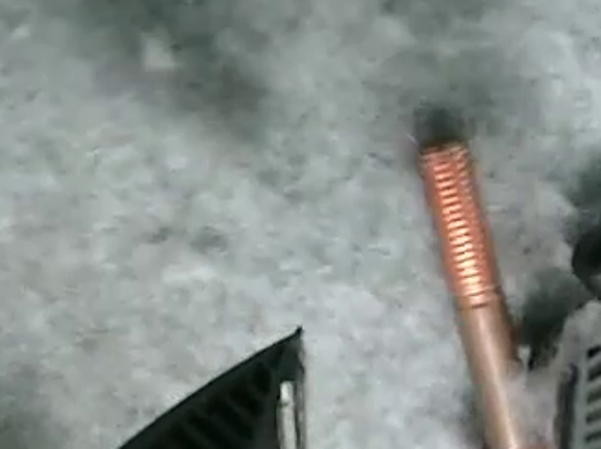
Find the distance between the copper bolt at x=469, y=278 and the camera. (in cm)
=> 15.0
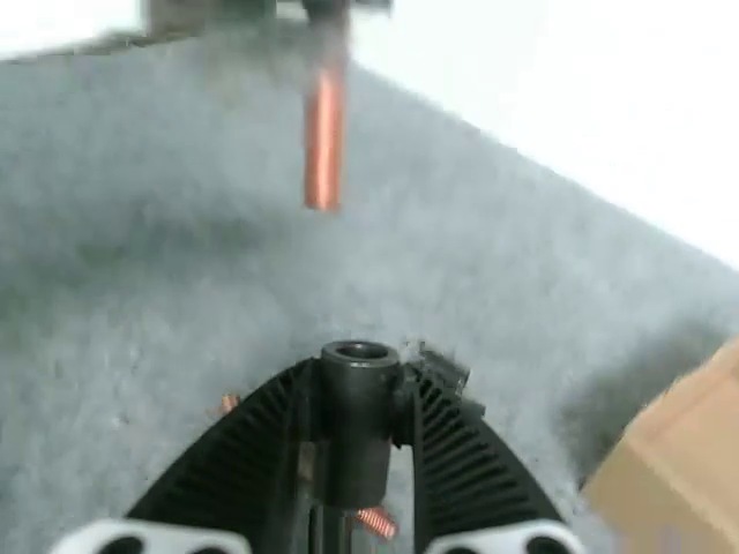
Find the distance between the black sleeve at x=356, y=433 and the camera. (in cm)
=> 10.9
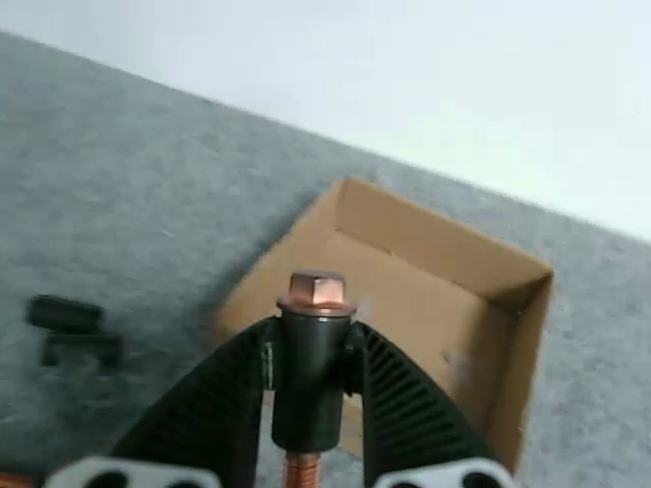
Find the distance between the box at x=479, y=275 and the camera. (in cm)
=> 32.1
